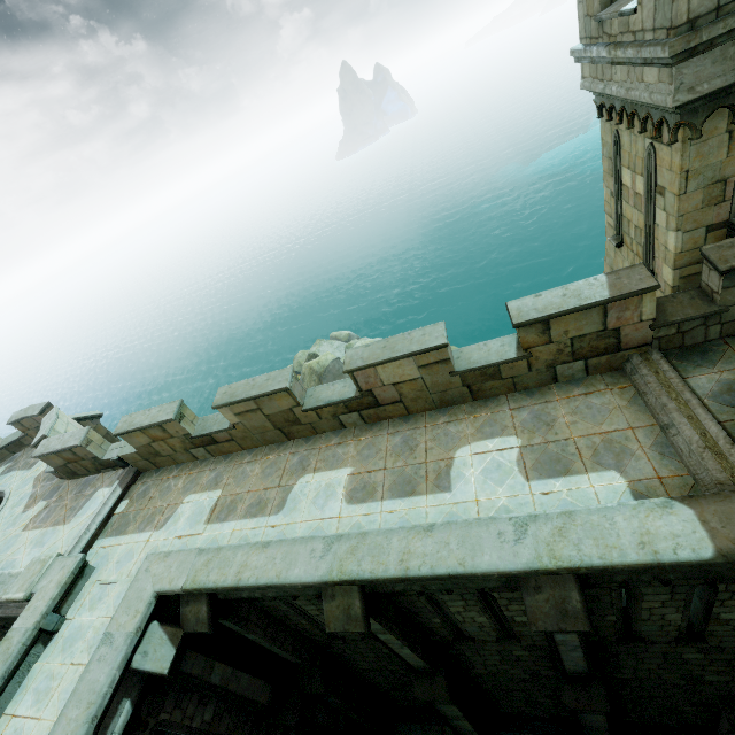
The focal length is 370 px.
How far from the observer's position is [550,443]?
6770 mm

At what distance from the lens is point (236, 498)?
9.17 m

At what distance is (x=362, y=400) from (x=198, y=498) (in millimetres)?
5265

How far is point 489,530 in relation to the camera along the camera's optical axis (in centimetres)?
548

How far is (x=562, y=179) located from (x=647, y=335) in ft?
250

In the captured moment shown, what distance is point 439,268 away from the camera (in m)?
61.8

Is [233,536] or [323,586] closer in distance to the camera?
[323,586]

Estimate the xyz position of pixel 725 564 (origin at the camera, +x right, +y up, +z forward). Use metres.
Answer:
(4.10, -2.26, 4.21)

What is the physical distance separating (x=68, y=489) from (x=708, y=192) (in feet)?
60.5

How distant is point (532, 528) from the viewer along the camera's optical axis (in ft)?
17.2

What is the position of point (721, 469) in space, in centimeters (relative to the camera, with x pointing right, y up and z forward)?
(485, -139, 503)

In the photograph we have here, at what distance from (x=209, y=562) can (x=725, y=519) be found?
8182 mm

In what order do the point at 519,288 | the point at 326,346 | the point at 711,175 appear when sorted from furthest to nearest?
the point at 519,288
the point at 326,346
the point at 711,175

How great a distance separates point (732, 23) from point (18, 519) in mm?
20306

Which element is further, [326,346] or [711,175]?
[326,346]

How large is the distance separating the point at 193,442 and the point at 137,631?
184 inches

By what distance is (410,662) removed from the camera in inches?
322

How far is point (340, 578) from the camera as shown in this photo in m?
5.88

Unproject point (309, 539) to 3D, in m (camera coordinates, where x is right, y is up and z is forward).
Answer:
(-1.05, -3.12, 6.67)

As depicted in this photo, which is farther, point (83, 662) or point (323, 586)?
point (83, 662)

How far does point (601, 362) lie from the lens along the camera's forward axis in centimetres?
725

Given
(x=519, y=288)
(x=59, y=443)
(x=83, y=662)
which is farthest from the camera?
(x=519, y=288)

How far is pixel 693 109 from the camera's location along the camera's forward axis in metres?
5.52
